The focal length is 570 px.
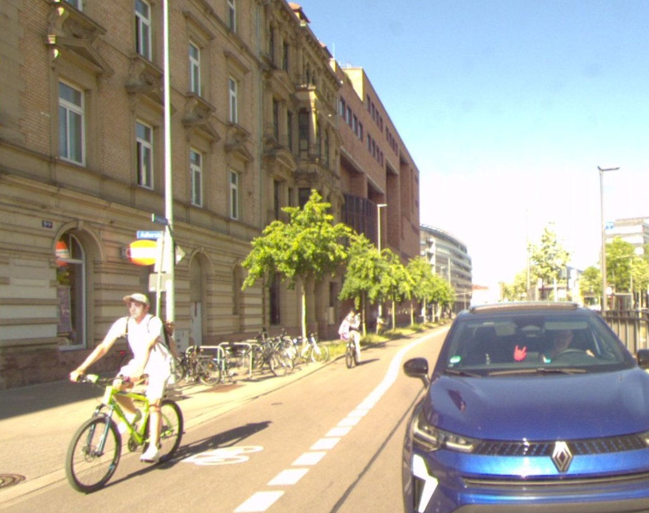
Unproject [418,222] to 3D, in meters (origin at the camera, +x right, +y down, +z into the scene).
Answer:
(13.33, -4.61, 76.10)

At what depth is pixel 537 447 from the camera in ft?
8.96

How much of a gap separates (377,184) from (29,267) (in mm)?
39203

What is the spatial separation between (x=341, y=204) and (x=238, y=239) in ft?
47.5

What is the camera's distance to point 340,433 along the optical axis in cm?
818

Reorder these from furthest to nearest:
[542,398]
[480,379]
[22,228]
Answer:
[22,228]
[480,379]
[542,398]

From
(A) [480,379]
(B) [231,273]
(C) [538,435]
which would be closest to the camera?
(C) [538,435]

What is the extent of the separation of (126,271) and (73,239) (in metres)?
1.69

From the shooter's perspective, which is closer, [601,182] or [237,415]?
[237,415]

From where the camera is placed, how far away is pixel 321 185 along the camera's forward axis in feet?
105

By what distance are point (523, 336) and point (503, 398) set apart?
843 mm

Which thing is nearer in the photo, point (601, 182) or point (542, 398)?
point (542, 398)

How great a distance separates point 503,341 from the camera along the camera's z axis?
4418mm

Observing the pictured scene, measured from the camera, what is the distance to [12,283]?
14729 millimetres

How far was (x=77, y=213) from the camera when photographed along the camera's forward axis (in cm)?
1666

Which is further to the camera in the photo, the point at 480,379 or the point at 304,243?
the point at 304,243

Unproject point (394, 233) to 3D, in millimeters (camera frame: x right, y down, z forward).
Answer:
(8505, -2610, 64007)

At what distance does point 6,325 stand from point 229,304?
32.9 ft

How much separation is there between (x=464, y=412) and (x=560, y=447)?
746 mm

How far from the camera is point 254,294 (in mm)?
26190

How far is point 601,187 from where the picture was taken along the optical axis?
13.2 meters

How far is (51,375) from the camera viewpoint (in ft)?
50.3

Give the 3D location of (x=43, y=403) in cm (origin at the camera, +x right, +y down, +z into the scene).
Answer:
(-506, 292, 1279)
